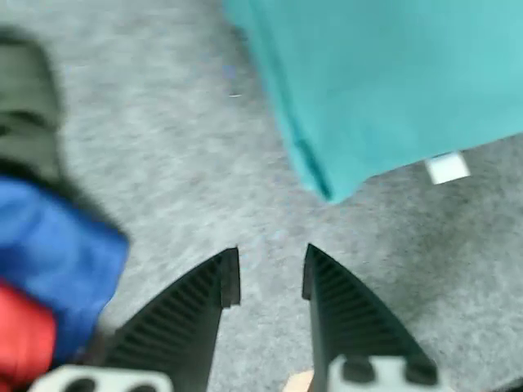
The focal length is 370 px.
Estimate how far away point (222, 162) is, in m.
0.20
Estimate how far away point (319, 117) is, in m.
0.18
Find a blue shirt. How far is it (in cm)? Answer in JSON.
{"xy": [58, 254], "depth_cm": 19.0}
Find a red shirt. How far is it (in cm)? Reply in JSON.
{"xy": [20, 344], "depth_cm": 18.7}
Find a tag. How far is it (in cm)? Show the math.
Position in the image: (447, 167)
Endpoints: (428, 173), (465, 162)
Size in pixels = √((465 - 428)² + (173 - 162)²) = 39 px
True size ≈ 2.0 cm
Depth = focal length · true size / size in pixels = 370 · 2.0 / 39 = 19.0 cm
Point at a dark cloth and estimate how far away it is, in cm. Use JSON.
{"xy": [29, 107], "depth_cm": 16.9}
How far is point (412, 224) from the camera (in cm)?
21.4
